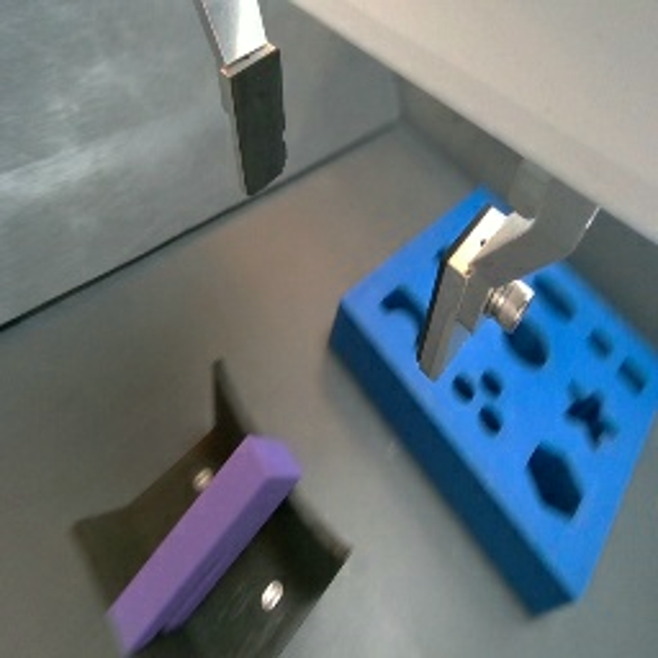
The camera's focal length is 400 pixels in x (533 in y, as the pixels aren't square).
- In this image, which is closer: the surface at 373,353 or the surface at 284,607?
= surface at 284,607
- between the surface at 440,610 and the surface at 165,337 which is further from camera
= surface at 165,337
- dist the surface at 373,353 to the surface at 284,607 in cm? Number only.
= 15.3
- depth of the surface at 320,34
Report lengths in cm. Number only.
= 48.4
